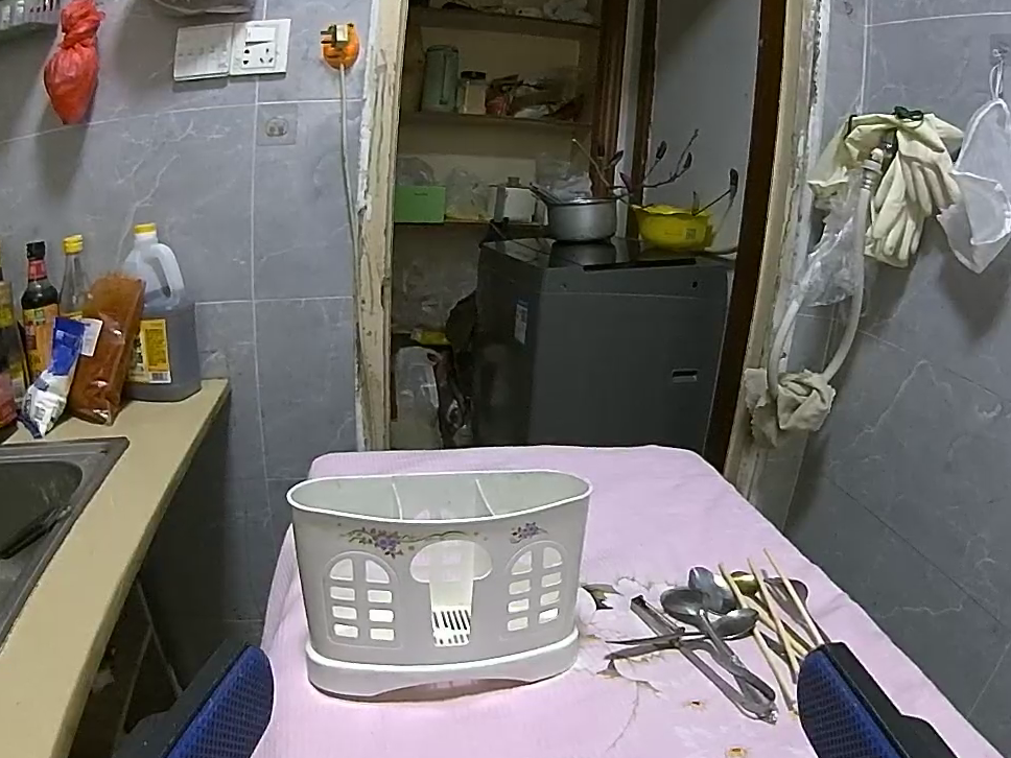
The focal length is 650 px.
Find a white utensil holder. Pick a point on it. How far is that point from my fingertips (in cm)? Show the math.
Where the fingertips would meet: pixel (534, 633), depth ~ 13.1 cm
White utensil holder: pixel (432, 577), depth ~ 37.1 cm
Forward = object depth - fingertip depth = 37.1 - 13.1 = 24.0 cm
Right of the fingertips ~ -6.0 cm
Down from the fingertips ~ 3.1 cm
Distance = sqrt(forward**2 + right**2 + down**2) = sqrt(24.0**2 + (-6.0)**2 + 3.1**2) = 24.9 cm
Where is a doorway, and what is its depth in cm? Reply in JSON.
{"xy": [711, 26], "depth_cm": 142.7}
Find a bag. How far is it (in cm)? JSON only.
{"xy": [978, 224], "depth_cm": 67.4}
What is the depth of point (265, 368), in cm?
92.0
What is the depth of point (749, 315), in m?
1.160
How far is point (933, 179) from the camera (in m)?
0.760
